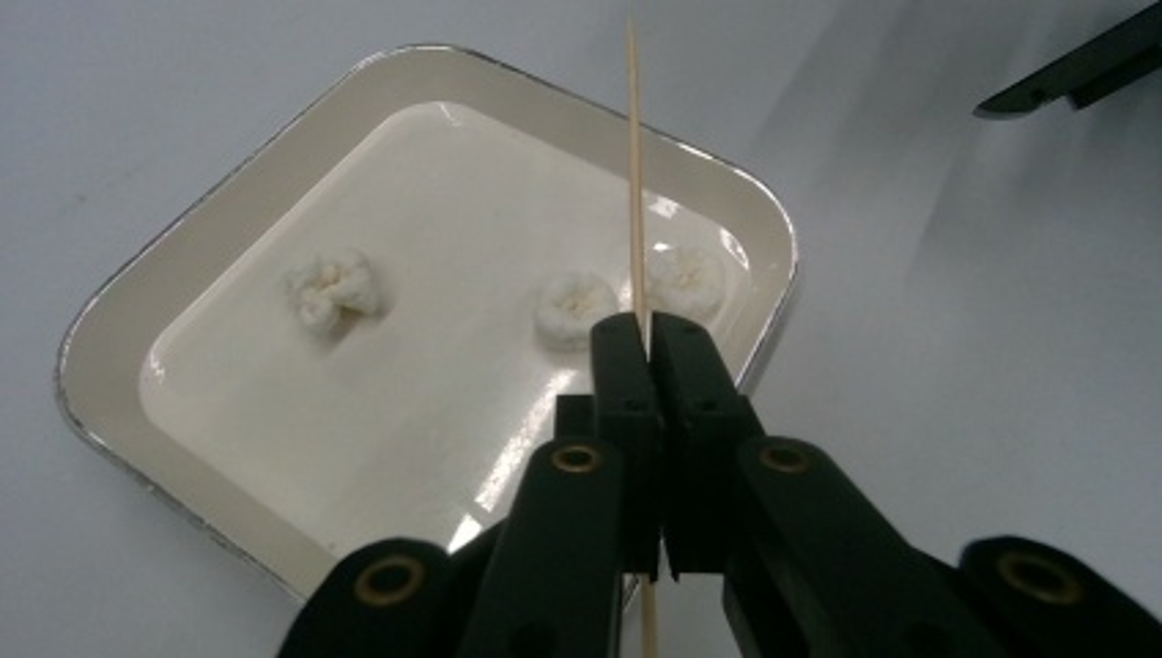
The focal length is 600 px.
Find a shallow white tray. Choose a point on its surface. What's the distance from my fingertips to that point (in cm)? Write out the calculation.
Where the fingertips would meet: pixel (632, 368), depth ≈ 11.4 cm
Shallow white tray: pixel (327, 445), depth ≈ 15.0 cm
Forward = object depth - fingertip depth = 15.0 - 11.4 = 3.6 cm
Right of the fingertips ≈ -7.4 cm
Down from the fingertips ≈ 2.2 cm
Total distance = sqrt(forward^2 + right^2 + down^2) = sqrt(3.6^2 + (-7.4)^2 + 2.2^2) = 8.5 cm
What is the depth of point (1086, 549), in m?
0.142
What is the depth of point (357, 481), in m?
0.146
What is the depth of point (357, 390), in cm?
15.6
